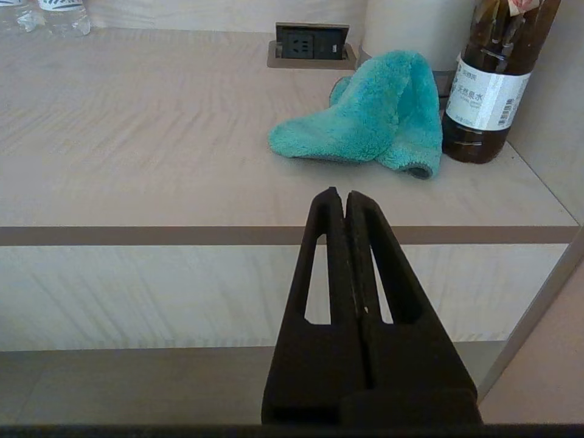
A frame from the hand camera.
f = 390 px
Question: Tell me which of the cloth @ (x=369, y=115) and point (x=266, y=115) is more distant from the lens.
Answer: Point (x=266, y=115).

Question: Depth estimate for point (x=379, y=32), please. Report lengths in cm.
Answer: 45.2 cm.

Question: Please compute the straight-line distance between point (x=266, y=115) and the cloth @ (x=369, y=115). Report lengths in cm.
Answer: 15.3 cm.

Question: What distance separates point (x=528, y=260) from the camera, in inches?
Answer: 13.1 in.

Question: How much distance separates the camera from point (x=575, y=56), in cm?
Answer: 31.3 cm.

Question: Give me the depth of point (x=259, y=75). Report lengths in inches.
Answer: 21.8 in.

